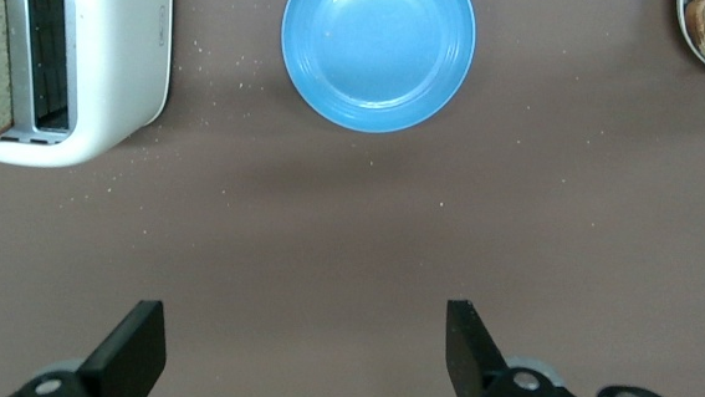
lateral delta fingertips to the blue plate at pixel (x=378, y=32)
Reply in plain English. The off-center distance of the blue plate at pixel (x=378, y=32) from the gripper centerline is 53 mm right.
How far off is the toaster at pixel (x=111, y=11) from the fingertips in each gripper direction? Reply in plain English. Reaching the toaster at pixel (x=111, y=11) means the fingers travel 158 mm left, 132 mm up and 204 mm forward.
Would the blue plate at pixel (x=378, y=32) remain out ahead of the end effector after it moves 700 mm forward? Write 1 for yes and 0 for no. 0
